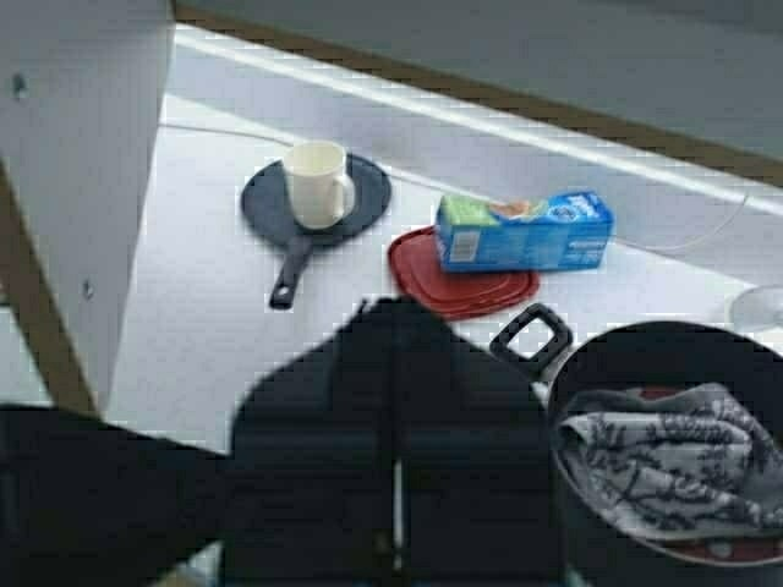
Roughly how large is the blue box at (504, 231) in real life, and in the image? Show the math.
True size ≈ 18.4 cm
Endpoints: (436, 233), (611, 230)
Size in pixels = √((611 - 436)² + (233 - 230)²) = 175 px
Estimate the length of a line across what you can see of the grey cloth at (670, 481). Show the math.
True size ≈ 11.1 cm
Endpoints: (667, 397), (673, 540)
Size in pixels = √((673 - 667)² + (540 - 397)²) = 143 px
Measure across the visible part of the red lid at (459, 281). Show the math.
True size ≈ 15.2 cm
Endpoints: (389, 250), (512, 305)
Size in pixels = √((512 - 389)² + (305 - 250)²) = 135 px
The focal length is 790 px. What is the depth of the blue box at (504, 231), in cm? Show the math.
Depth = focal length × true size / size in pixels = 790 × 18.4 / 175 = 83.1 cm
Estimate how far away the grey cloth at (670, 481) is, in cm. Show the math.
Depth = focal length × true size / size in pixels = 790 × 11.1 / 143 = 61.3 cm
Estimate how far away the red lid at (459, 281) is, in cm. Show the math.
Depth = focal length × true size / size in pixels = 790 × 15.2 / 135 = 88.9 cm
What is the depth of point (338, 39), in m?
0.536
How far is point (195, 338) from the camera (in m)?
0.796
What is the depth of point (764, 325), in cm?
75.0
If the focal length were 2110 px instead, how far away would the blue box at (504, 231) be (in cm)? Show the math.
Depth = focal length × true size / size in pixels = 2110 × 18.4 / 175 = 221.9 cm
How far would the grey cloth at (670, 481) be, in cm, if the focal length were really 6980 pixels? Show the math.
Depth = focal length × true size / size in pixels = 6980 × 11.1 / 143 = 541.8 cm
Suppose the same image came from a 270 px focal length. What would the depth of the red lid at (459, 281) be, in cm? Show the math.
Depth = focal length × true size / size in pixels = 270 × 15.2 / 135 = 30.4 cm
